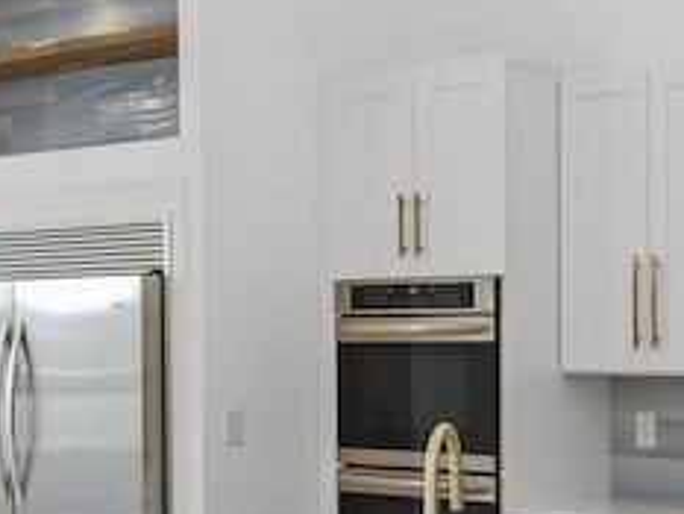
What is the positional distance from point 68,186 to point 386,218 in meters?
1.20

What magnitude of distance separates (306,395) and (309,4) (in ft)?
4.49

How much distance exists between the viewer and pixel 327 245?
597cm

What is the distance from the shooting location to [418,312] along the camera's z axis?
18.4 ft

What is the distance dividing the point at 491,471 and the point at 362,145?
122cm

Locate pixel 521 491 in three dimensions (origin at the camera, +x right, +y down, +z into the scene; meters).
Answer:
(0.58, 0.76, 5.45)

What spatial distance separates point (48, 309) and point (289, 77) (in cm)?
114

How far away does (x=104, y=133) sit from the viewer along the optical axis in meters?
6.54

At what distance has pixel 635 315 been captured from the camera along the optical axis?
17.5ft

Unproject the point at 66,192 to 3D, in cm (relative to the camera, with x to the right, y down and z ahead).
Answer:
(-97, -22, 622)

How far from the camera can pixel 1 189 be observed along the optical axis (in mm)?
6474

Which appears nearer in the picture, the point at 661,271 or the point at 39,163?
the point at 661,271

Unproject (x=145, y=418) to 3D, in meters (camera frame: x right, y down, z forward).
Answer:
(-0.64, 0.53, 5.65)

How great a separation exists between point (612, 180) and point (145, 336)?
1.61 m

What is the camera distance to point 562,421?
5.62m

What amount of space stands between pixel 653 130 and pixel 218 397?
5.51 feet

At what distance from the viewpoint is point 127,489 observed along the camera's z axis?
5644 millimetres

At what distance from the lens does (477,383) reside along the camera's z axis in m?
5.43

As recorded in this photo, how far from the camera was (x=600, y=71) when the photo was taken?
548cm
